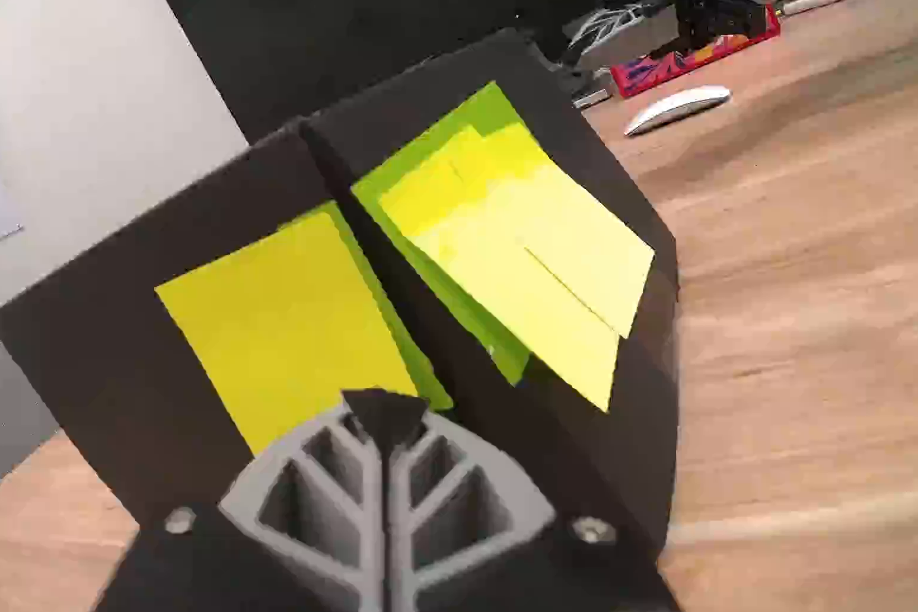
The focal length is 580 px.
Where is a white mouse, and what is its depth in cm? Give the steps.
Location: (678, 110)
Edges: (626, 125), (728, 88)
Size in the image = √((728 - 626)² + (125 - 88)²) = 109 px
Real size ≈ 10.5 cm
Depth = focal length · real size / size in the image = 580 · 10.5 / 109 = 55.9 cm
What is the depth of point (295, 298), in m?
0.159
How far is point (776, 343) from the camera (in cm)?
21.2
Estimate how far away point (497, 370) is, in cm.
14.5
